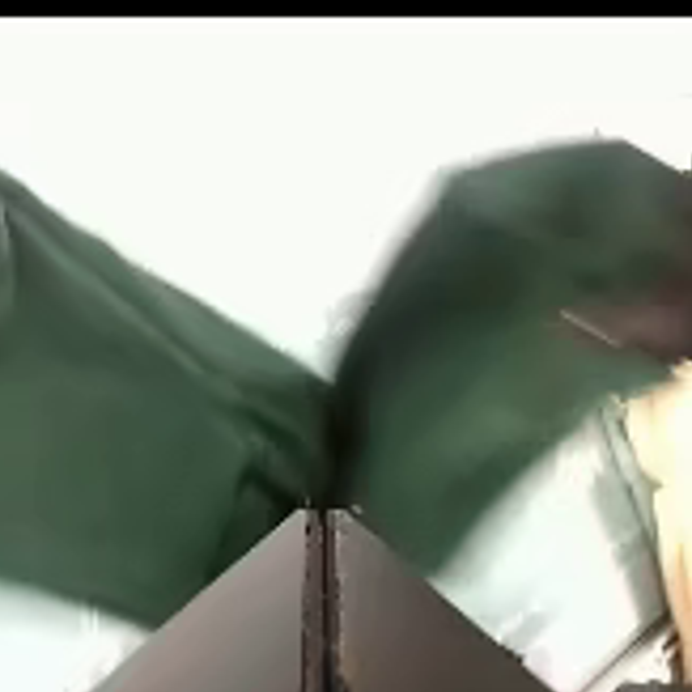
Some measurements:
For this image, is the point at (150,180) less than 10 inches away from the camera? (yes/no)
No
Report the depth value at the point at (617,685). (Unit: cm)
It's about 70.8 centimetres away.
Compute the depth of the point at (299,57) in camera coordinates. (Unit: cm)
Somewhere near 64.3 centimetres.
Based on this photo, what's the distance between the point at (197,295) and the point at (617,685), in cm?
Close to 41.3 centimetres.
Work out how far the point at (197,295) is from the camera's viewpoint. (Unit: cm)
The camera is 54.2 centimetres from the point at (197,295).
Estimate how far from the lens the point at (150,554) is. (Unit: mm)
Approximately 476 millimetres.
